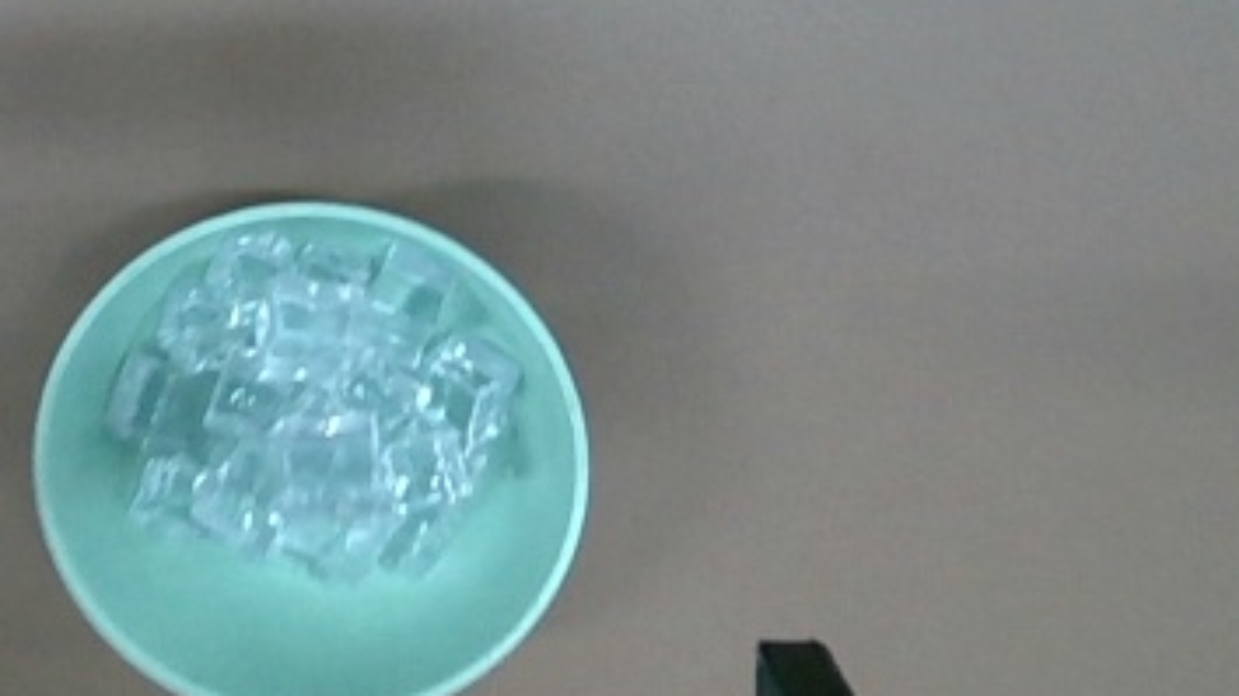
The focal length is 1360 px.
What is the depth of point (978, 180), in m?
0.371
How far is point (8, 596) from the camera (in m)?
0.392
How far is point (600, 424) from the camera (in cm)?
38.4
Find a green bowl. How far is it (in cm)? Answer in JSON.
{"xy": [264, 645], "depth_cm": 35.7}
